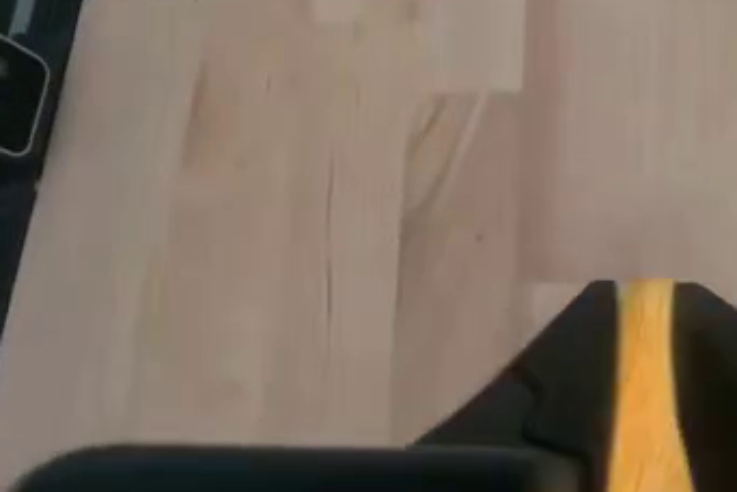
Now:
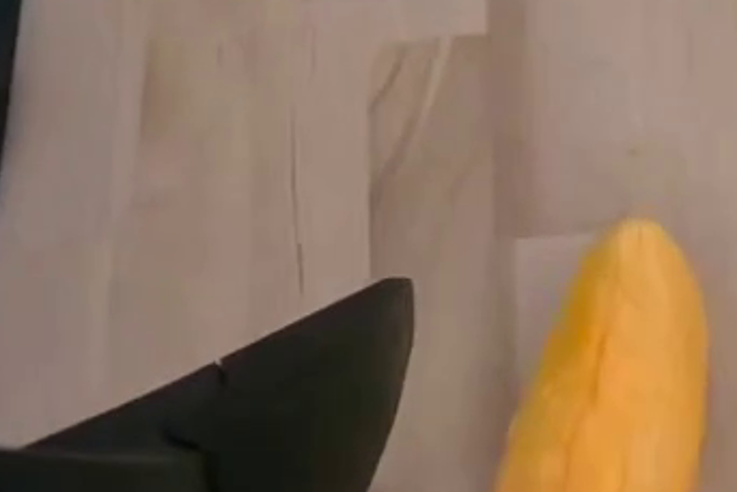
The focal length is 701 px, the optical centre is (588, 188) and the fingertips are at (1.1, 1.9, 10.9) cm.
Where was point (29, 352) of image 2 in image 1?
[54, 352]
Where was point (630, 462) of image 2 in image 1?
out of view
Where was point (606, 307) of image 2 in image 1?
[626, 356]
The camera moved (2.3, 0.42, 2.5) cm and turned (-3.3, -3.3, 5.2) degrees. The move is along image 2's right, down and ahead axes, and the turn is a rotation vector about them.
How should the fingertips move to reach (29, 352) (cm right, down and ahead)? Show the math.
In image 1: (54, 352)
Lens distortion: small
Corrected for the turn = (54, 352) rotated by (3.3, 3.3, -5.2) degrees = (136, 348)
Disparity in x = 136 - 29 = 107 px
Pixels from centre = 136 - 588 = -452 px
Depth = (focal length × move right - pixels from centre × move ahead) / disparity = (701 × 2.3 - (-452) × 2.5) / 107 = (1612.3 - (-1130)) / 107 = 2742.3 / 107 = 25.6 cm
Right of the camera ≈ -20.7 cm
Down from the camera ≈ 6.1 cm
From the fingertips = (right, down, depth) - fingertips = (-20.7, 6.1, 25.6) - (1.1, 1.9, 10.9) = (-21.8, 4.2, 14.7) cm
Would the fingertips close on that exact spot? no
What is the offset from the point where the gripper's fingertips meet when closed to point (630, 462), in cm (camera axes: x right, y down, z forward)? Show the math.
In image 1: out of view, so can't triangulate
Estimated depth ≈ 17.6 cm
Right of the camera = (x - centre x) × depth / focal length = (630 - 588) × 17.6 / 701 = 1.1 cm
Down from the camera = (y - centre y) × depth / focal length = (462 - 188) × 17.6 / 701 = 6.9 cm
From the fingertips = (right, down, depth) - fingertips = (1.1, 6.9, 17.6) - (1.1, 1.9, 10.9) = (0.0, 5.0, 6.7) cm
Would the fingertips close on that exact spot? no
